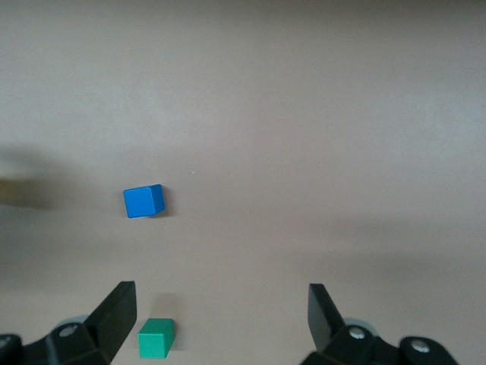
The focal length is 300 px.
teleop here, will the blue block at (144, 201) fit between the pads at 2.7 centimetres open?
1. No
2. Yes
1.

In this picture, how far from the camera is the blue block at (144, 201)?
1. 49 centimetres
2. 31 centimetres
1.

